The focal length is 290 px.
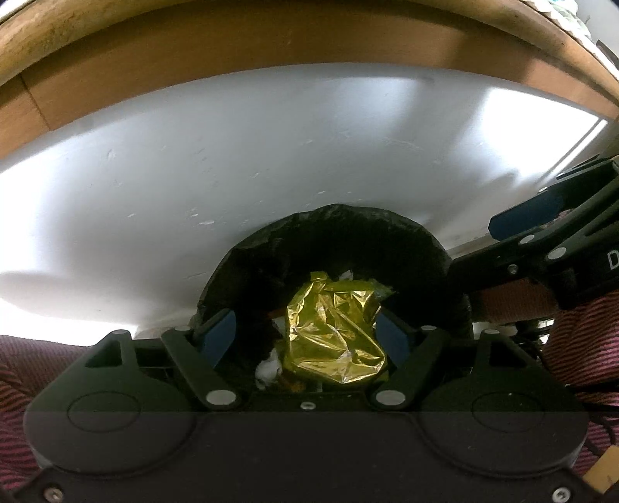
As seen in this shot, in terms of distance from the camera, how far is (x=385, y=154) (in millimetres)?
244

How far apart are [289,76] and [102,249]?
0.221 metres

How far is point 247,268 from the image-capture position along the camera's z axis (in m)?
0.283

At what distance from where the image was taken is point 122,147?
0.139 metres

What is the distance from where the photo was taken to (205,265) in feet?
1.051

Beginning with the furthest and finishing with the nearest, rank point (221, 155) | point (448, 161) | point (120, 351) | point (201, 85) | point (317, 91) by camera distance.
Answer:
point (448, 161) > point (221, 155) > point (317, 91) > point (201, 85) > point (120, 351)

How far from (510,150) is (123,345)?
1.431ft

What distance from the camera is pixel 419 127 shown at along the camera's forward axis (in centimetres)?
22.0

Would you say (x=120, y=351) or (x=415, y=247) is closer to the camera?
(x=120, y=351)

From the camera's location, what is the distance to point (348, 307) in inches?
13.05

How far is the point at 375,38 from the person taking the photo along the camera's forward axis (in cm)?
10.8

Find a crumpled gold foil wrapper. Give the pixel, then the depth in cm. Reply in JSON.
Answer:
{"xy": [335, 333], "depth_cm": 34.3}

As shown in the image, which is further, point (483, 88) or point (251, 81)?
point (483, 88)

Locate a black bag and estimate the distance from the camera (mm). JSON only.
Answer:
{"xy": [333, 232], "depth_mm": 321}

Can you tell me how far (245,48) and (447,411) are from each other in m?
0.138

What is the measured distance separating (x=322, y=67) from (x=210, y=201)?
135mm

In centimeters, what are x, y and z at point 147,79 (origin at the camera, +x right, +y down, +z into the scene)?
(-6.7, -6.9, 9.3)

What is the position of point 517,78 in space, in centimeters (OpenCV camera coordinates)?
(15.9, -12.7, 14.9)

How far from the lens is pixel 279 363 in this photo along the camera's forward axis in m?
0.346
